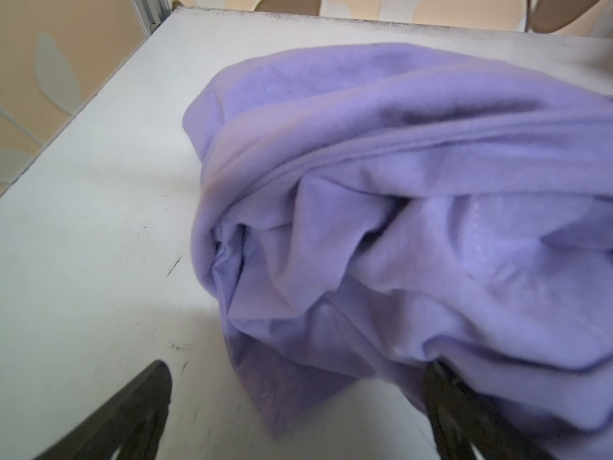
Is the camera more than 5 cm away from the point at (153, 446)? Yes
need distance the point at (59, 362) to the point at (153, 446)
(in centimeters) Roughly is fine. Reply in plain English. The straight-line distance between the point at (59, 362) and the point at (153, 446) is 8 cm.
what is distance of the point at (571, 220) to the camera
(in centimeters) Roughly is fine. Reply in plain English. Along the camera's viewing axis, the point at (571, 220) is 7 cm out.
